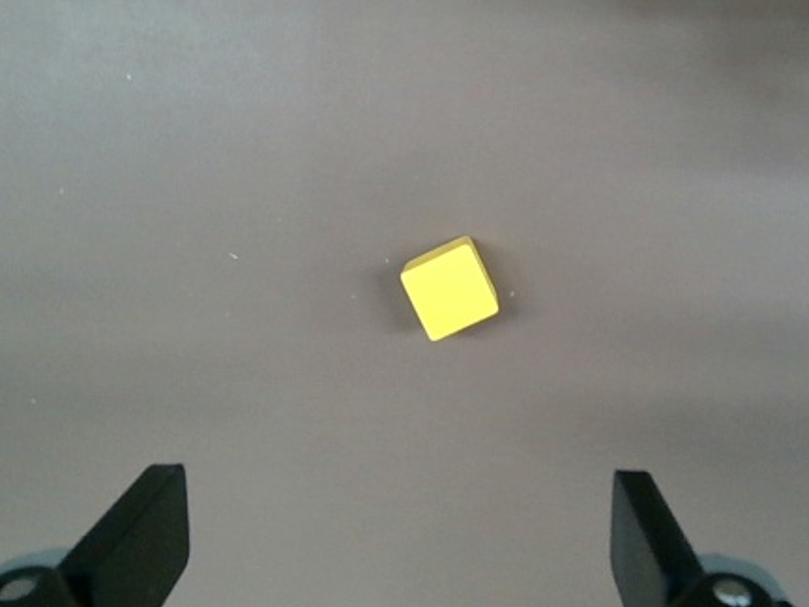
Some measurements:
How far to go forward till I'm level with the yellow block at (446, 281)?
Approx. 30.5 centimetres.
